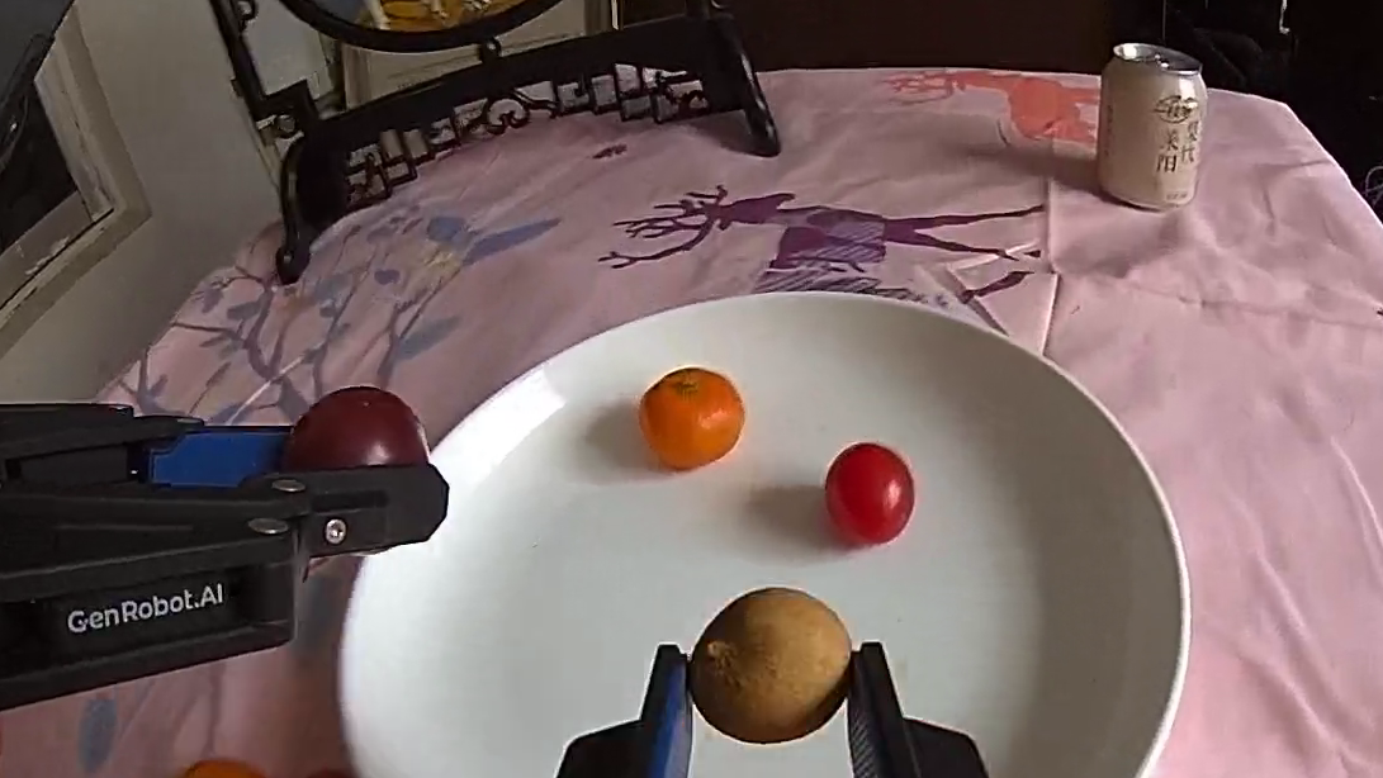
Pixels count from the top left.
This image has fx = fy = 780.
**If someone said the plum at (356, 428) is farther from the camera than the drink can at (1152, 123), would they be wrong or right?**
wrong

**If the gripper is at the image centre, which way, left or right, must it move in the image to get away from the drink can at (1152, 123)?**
left

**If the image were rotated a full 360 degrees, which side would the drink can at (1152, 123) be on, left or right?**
right

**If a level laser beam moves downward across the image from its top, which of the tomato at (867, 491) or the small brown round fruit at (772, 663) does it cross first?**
the tomato

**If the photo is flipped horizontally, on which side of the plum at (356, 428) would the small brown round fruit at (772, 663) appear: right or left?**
left

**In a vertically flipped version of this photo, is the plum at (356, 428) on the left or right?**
left

